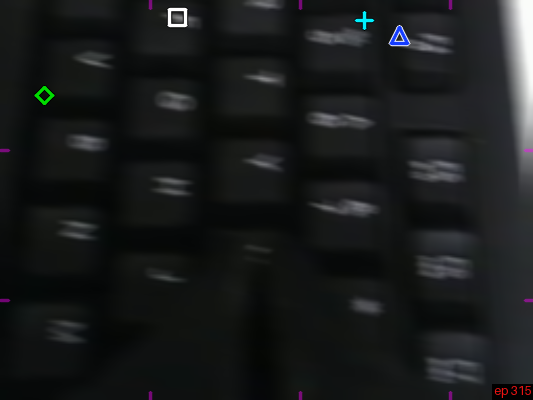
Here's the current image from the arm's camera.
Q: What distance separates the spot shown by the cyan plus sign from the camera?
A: Roughly 15.9 centimetres
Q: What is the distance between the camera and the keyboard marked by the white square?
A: Roughly 16.2 centimetres
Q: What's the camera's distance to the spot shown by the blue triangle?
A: Roughly 15.8 centimetres
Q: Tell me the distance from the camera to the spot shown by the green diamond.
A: Roughly 16.1 centimetres
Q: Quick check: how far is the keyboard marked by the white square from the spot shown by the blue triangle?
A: Roughly 5.0 centimetres
